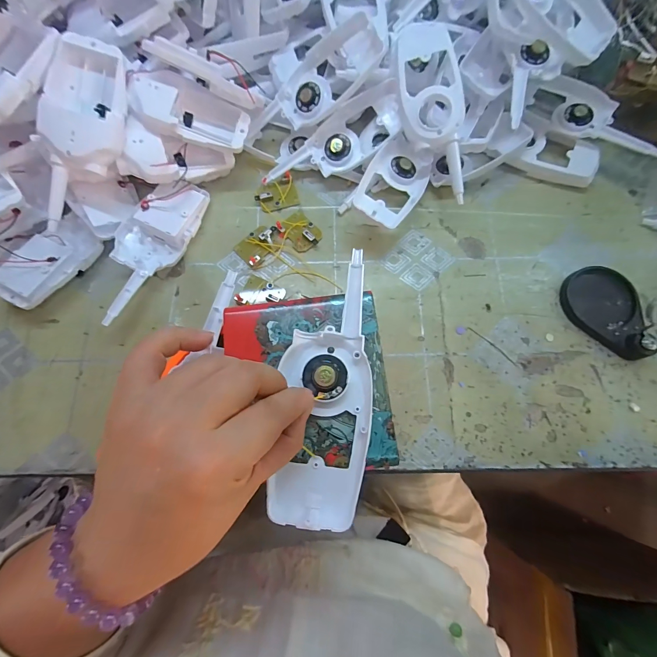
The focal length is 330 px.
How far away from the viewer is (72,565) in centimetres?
14.8

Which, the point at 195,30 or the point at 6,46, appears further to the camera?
the point at 195,30

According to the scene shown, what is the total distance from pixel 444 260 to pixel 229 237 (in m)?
0.226

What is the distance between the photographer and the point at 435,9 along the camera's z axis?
1.113ft

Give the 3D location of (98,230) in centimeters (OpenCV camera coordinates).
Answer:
(-22.9, -9.7, 32.5)

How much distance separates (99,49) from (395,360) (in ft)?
1.243

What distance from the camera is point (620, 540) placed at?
0.776 meters

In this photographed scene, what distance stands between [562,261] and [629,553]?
85.2cm

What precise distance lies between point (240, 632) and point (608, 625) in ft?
2.091

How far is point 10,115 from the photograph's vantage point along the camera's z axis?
0.269 meters

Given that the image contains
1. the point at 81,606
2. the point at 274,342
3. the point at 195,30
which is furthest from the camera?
the point at 195,30

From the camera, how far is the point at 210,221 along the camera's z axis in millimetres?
352

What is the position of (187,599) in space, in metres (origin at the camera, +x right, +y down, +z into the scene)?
(-0.110, 0.212, 0.256)

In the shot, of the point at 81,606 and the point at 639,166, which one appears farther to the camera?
the point at 639,166

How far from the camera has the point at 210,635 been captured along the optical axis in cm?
21.5

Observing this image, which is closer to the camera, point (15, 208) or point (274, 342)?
point (274, 342)

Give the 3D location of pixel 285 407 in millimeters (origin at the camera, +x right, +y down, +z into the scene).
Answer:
(-21, 40, 164)

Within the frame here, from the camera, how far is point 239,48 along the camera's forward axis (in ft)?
1.110

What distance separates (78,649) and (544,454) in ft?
1.189

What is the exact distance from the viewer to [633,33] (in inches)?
12.57

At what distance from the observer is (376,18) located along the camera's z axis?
1.047ft

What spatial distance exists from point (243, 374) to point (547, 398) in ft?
0.925

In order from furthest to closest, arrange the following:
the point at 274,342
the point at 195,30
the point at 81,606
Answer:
the point at 195,30
the point at 274,342
the point at 81,606
